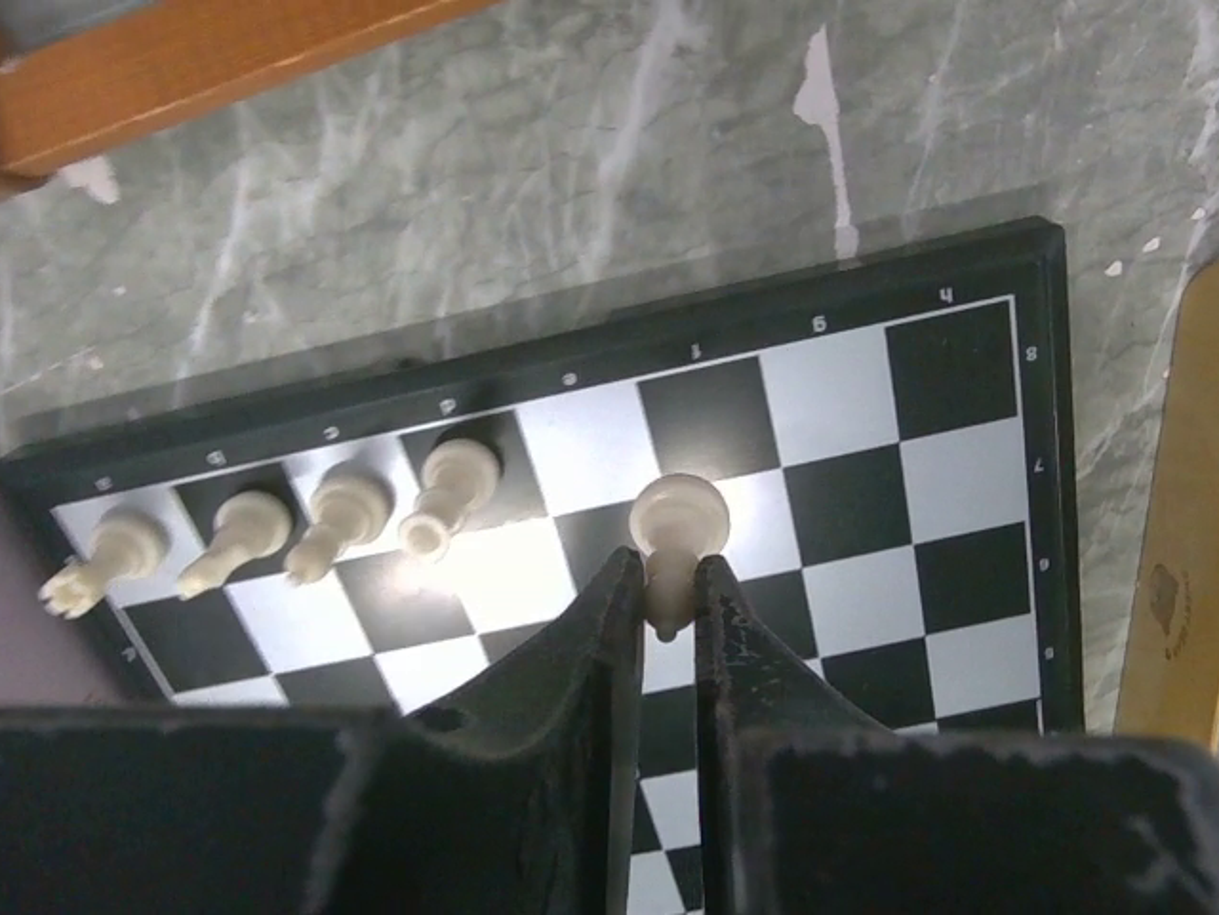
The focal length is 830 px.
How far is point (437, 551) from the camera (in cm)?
18.1
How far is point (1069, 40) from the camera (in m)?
0.193
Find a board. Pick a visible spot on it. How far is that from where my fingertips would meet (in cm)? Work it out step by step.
Where the fingertips would meet: at (674, 559), depth ≈ 14.9 cm
Board: at (854, 389), depth ≈ 21.0 cm
Forward = object depth - fingertip depth = 21.0 - 14.9 = 6.1 cm
Right of the fingertips ≈ 4.3 cm
Down from the fingertips ≈ -3.6 cm
Total distance = √(forward² + right² + down²) = √(6.1² + 4.3² + (-3.6)²) = 8.3 cm
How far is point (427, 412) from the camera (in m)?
0.208
